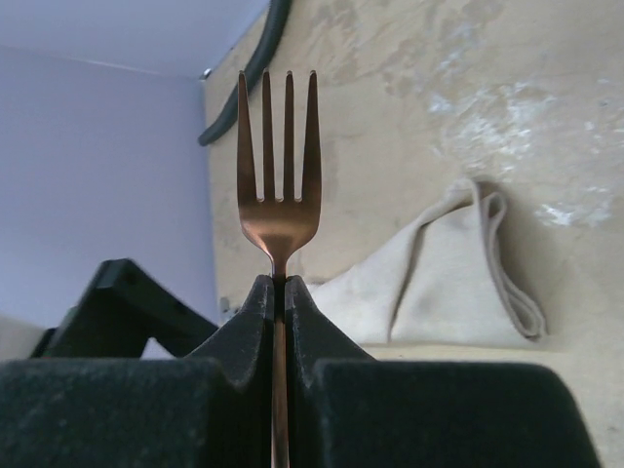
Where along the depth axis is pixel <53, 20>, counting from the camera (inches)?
Around 24.6 in.
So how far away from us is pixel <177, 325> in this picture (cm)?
Around 22.4 cm.
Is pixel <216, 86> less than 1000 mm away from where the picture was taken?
Yes.
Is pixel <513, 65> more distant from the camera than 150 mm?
Yes.
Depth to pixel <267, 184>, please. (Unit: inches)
Around 5.2 in.
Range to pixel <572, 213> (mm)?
Around 275 mm.
